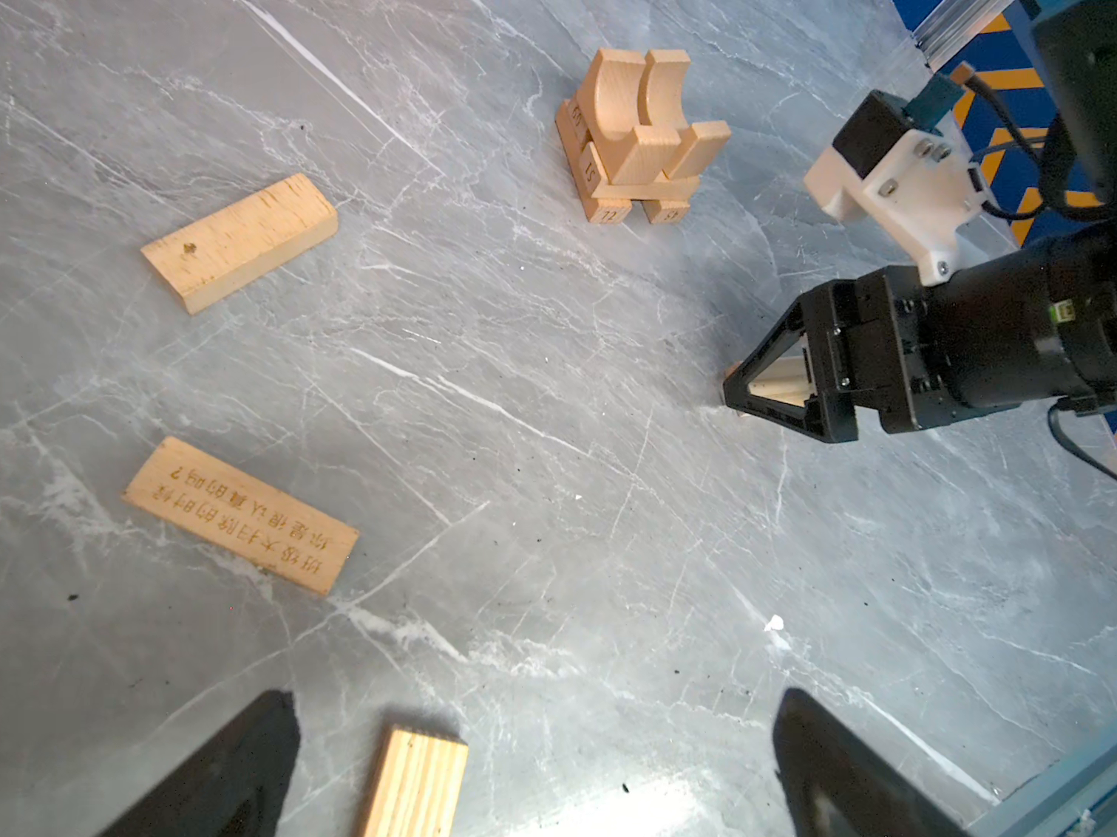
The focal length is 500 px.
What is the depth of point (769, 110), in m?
0.422
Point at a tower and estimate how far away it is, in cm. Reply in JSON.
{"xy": [639, 138], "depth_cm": 25.5}
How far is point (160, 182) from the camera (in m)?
0.221
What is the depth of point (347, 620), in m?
0.196
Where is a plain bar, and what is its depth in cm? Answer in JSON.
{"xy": [239, 241], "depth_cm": 21.1}
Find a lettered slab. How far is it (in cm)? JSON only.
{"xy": [239, 516], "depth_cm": 18.0}
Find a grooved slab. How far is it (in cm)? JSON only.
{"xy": [407, 805], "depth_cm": 17.2}
